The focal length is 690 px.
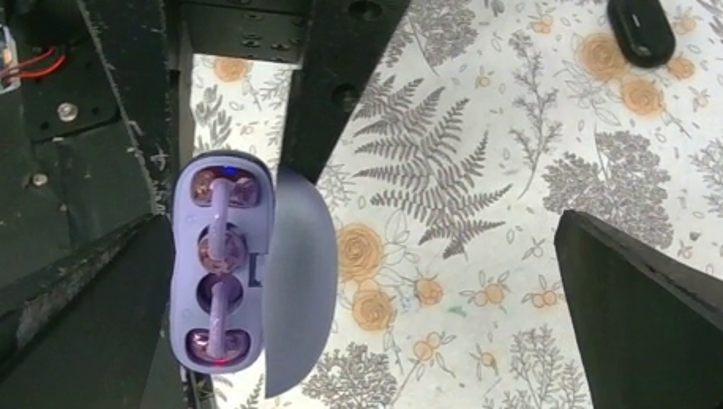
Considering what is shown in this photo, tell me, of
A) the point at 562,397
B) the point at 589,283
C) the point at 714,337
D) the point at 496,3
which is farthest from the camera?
the point at 496,3

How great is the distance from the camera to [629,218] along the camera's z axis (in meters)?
0.47

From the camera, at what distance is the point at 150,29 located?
6.31 inches

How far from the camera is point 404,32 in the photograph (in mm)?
521

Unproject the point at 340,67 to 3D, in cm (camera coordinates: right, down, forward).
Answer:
(-0.5, -3.5, 17.1)

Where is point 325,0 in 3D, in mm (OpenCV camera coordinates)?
(-8, -46, 150)

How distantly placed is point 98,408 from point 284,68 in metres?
0.43

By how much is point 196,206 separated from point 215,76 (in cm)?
35.3

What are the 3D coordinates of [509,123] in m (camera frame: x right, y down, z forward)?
(0.108, -0.059, 0.495)

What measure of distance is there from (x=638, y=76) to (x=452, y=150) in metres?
0.15

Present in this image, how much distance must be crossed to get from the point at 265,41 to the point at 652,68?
0.40 meters

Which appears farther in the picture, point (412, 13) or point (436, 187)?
point (412, 13)

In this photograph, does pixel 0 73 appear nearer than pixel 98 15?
No

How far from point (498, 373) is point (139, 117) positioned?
1.102 ft

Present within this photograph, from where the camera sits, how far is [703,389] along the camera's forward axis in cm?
8.7

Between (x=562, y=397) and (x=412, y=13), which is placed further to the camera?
(x=412, y=13)

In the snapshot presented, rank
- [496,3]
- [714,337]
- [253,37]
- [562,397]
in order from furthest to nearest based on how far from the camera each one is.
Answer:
[496,3] → [562,397] → [253,37] → [714,337]

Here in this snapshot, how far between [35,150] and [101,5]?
0.40 metres

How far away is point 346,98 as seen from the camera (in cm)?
18.4

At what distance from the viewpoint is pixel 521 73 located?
50.5 centimetres

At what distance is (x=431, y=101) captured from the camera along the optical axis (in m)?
0.50

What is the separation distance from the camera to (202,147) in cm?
50.5

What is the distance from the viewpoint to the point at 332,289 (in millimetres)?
186
